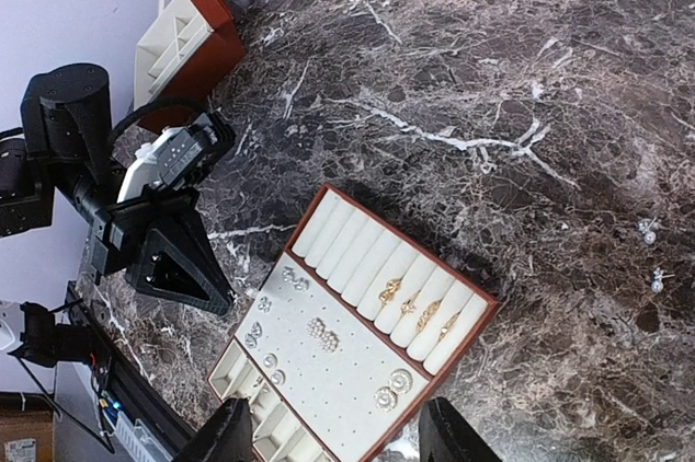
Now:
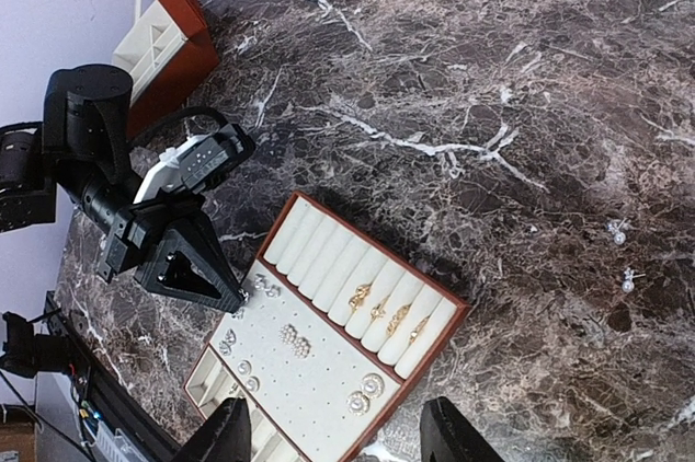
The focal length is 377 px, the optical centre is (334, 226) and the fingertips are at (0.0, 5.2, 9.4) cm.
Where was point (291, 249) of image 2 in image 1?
[320, 242]
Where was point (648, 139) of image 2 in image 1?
[679, 138]
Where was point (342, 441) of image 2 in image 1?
[368, 437]
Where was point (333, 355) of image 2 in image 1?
[362, 349]
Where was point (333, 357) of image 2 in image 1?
[362, 352]
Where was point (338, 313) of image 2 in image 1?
[367, 308]
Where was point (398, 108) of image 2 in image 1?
[429, 102]
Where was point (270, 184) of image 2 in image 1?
[298, 176]
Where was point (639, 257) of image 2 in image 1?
[668, 257]
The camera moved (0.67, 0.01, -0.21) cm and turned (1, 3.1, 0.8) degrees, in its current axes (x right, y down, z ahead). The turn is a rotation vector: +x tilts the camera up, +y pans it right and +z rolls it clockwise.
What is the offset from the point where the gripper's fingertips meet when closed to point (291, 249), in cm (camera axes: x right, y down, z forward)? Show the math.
In image 1: (320, 242)
Lens distortion: small
Corrected for the turn = (320, 242) rotated by (-1, -3.1, -0.8) degrees = (300, 249)
Shift in x = 300 − 291 = 9 px, too small to triangulate
Depth by eye ≈ 27.9 cm
Right of the camera = (x − centre x) × depth / focal length = (291 − 334) × 27.9 / 377 = -3.2 cm
Down from the camera = (y − centre y) × depth / focal length = (249 − 226) × 27.9 / 377 = 1.7 cm
From the fingertips = (right, down, depth) − fingertips = (-3.2, 1.7, 27.9) − (0.0, 5.2, 9.4) = (-3.2, -3.5, 18.5) cm
If I closed now, would that point be between the fingertips? no
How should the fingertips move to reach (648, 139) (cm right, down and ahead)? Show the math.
In image 1: (679, 138)
Lens distortion: too large to triangulate
Depth by eye ≈ 17.9 cm
Right of the camera ≈ 20.2 cm
Down from the camera ≈ -5.6 cm
From the fingertips = (right, down, depth) − fingertips = (20.2, -5.6, 17.9) − (0.0, 5.2, 9.4) = (20.2, -10.8, 8.5) cm
If I closed now, would that point be between the fingertips? no
